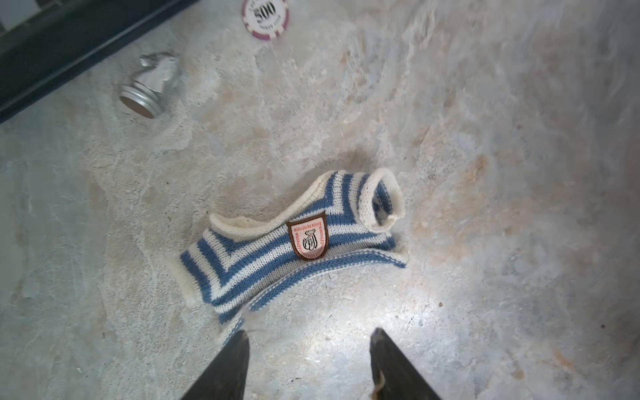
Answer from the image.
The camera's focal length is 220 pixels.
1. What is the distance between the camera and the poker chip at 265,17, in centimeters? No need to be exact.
Somewhere near 19 cm.
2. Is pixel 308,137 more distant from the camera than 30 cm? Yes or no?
no
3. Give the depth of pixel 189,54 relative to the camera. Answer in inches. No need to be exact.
I'd say 8 in.
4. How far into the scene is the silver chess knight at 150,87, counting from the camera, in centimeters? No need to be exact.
Maybe 18 cm.
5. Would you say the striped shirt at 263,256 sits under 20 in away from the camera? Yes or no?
yes
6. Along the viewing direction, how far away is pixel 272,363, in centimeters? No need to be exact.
I'd say 20 cm.
